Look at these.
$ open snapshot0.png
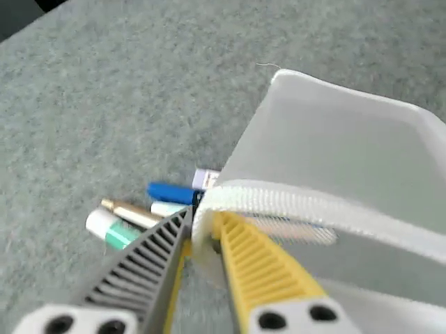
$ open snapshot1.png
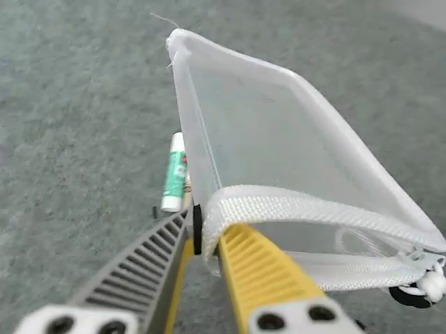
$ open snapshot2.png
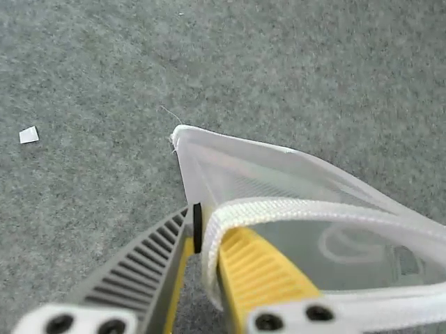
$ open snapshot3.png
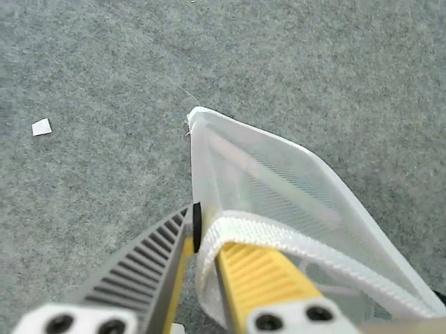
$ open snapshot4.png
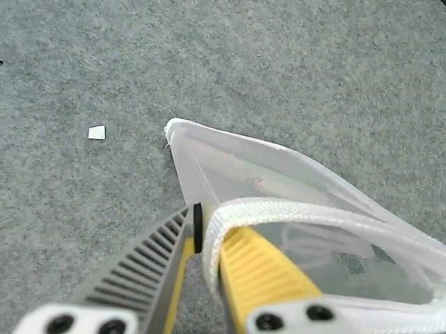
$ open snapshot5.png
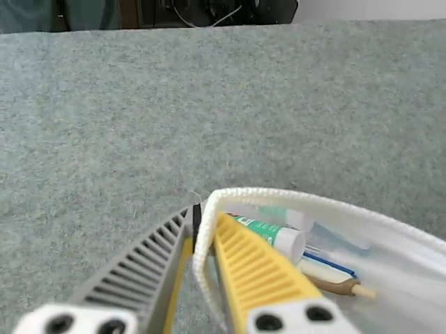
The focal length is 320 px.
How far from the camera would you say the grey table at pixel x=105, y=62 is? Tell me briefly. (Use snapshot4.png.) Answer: Roughly 30.5 centimetres from the viewpoint.
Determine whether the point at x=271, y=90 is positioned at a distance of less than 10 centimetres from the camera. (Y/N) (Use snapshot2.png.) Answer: N.
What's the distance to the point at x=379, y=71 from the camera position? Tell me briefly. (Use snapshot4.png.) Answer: 36.8 centimetres.
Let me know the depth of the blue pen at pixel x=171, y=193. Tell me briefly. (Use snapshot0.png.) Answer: 25.4 centimetres or so.
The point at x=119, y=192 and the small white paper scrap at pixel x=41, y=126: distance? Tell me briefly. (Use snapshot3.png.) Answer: Estimated: 8.7 centimetres.
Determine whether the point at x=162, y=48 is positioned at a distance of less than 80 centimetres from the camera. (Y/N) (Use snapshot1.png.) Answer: Y.
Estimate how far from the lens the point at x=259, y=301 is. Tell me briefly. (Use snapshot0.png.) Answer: It's about 7.0 centimetres away.
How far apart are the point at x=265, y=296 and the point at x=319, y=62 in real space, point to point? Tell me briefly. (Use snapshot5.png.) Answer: The distance is about 53.5 centimetres.
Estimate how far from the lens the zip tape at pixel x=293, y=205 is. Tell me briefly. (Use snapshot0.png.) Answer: Looks like 9.1 centimetres.
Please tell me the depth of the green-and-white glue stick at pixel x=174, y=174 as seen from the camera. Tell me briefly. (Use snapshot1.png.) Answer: Looks like 34.5 centimetres.
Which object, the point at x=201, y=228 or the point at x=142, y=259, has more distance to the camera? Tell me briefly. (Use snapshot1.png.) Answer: The point at x=201, y=228 is further away.
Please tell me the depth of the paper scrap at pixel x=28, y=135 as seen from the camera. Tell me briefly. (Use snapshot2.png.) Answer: Somewhere near 27.7 centimetres.
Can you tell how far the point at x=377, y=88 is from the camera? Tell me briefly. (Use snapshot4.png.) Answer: Somewhere near 36.2 centimetres.
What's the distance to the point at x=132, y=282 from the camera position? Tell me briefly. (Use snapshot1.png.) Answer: I'd estimate 8.9 centimetres.
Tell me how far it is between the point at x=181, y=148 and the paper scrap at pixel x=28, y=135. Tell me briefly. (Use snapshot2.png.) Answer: It's about 13.2 centimetres.
